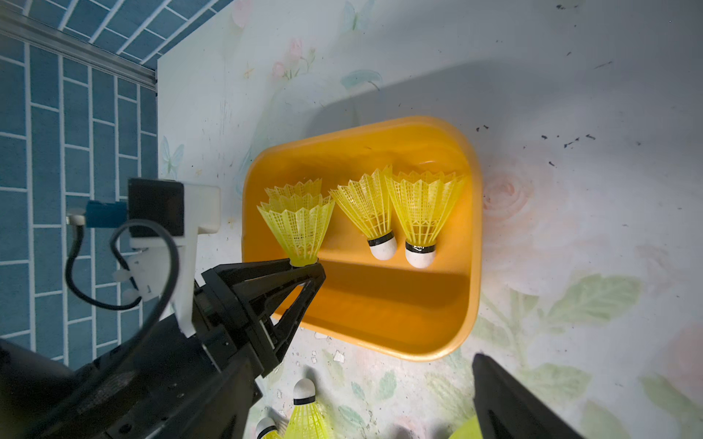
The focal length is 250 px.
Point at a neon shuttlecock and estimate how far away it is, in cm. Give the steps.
Position in the image: (296, 215)
Endpoints: (274, 235), (332, 200)
Apparent size = sqrt((332 - 274)^2 + (235 - 200)^2) = 68 px
True size: about 5.7 cm
Distance from the camera = focal length * true size / apparent size = 250 * 5.7 / 68 = 21.0 cm
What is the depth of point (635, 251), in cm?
16.5
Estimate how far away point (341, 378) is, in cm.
29.6
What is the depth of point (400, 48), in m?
0.255
